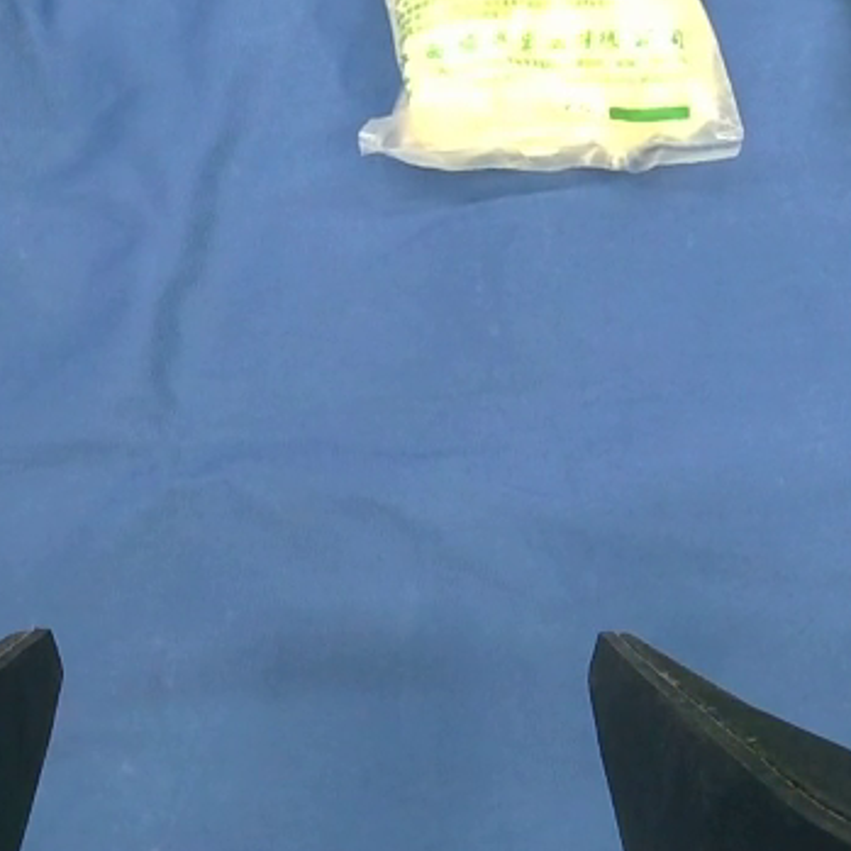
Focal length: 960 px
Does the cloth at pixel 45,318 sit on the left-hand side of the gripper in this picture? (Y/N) Y
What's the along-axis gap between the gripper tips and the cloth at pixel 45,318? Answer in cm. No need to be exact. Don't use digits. Thirteen centimetres
